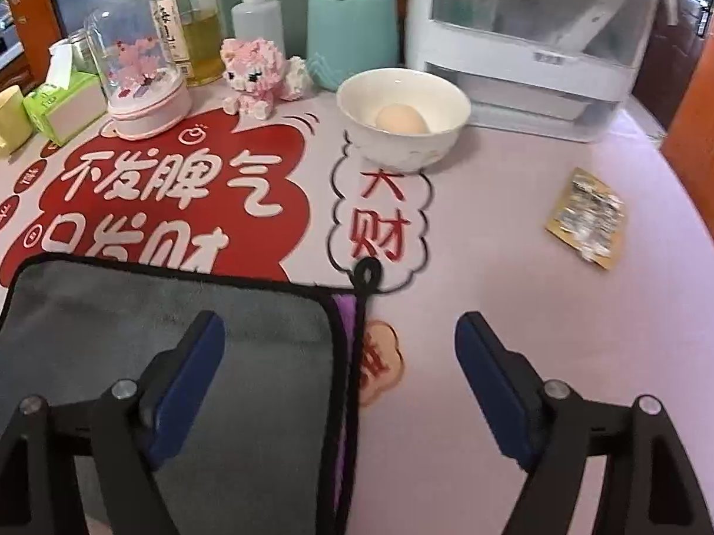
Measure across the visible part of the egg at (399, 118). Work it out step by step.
Actual span ≈ 4.3 cm
Edge pixels: (375, 117), (424, 120)
Span in the image = √((424 − 375)² + (120 − 117)²) = 49 px
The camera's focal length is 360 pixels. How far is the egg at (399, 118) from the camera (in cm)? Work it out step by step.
Depth = focal length × actual span / span in the image = 360 × 4.3 / 49 = 31.6 cm
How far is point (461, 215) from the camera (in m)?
0.286
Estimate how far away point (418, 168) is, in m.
0.304
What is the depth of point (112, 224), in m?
0.287
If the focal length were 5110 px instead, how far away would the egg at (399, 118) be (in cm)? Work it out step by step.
Depth = focal length × actual span / span in the image = 5110 × 4.3 / 49 = 448.4 cm
